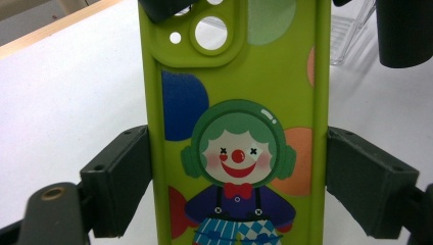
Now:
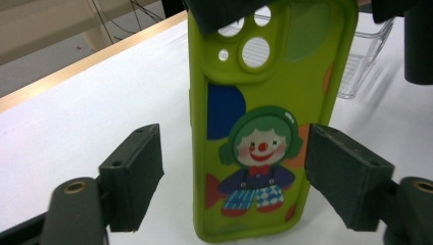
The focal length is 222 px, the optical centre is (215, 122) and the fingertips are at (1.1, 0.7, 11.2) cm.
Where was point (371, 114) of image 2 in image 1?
[359, 82]
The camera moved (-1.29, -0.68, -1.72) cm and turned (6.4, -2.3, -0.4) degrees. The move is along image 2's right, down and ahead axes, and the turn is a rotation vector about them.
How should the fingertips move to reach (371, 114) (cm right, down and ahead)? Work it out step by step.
Same point in image 1: (359, 82)
Lens distortion: small
Without the rotation = (359, 82) rotated by (-6.4, 2.3, 0.4) degrees = (370, 108)
Parallax in y = 108 - 114 = -6 px, too small to triangulate
Depth by eye ≈ 23.3 cm
Right of the camera = (x - centre x) * depth / focal length = (371 - 215) * 23.3 / 222 = 16.4 cm
Down from the camera = (y - centre y) * depth / focal length = (114 - 122) * 23.3 / 222 = -0.8 cm
From the fingertips = (right, down, depth) - fingertips = (16.4, -0.8, 23.3) - (1.1, 0.7, 11.2) = (15.3, -1.5, 12.1) cm
Would the fingertips close on that exact spot? no
